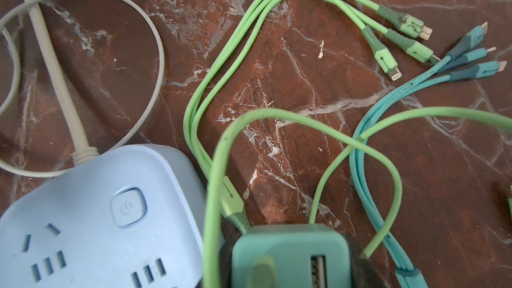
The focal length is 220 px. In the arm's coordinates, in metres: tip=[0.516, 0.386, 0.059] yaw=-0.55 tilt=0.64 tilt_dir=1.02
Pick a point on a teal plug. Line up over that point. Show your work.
Teal plug: at (281, 261)
Where the gripper would land: (285, 242)
Offset right in the picture ≈ -0.002 m
Offset up in the picture ≈ 0.003 m
Picture right, in the arm's axes = (cos(yaw), sin(yaw)) = (cos(-0.55), sin(-0.55)) = (0.853, -0.523)
Picture up, in the arm's axes = (-sin(yaw), cos(yaw)) = (0.523, 0.853)
Move = offset right × picture right + offset up × picture up = -0.002 × (0.853, -0.523) + 0.003 × (0.523, 0.853) = (0.000, 0.004) m
New position = tip + move = (0.516, 0.386) + (0.000, 0.004) = (0.516, 0.390) m
Distance to move = √(0.000² + 0.004²) = 0.004 m
Lined up before moving (within 0.02 m)? 0.004 < 0.02, so yes
